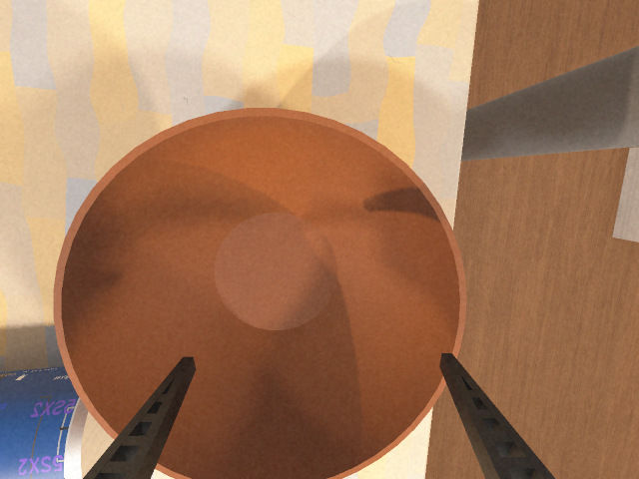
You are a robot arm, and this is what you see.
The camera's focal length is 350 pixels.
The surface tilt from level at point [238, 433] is 67 deg.
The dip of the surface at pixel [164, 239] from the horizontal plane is 53 deg.
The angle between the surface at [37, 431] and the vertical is 50 deg.
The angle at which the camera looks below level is 79 deg.
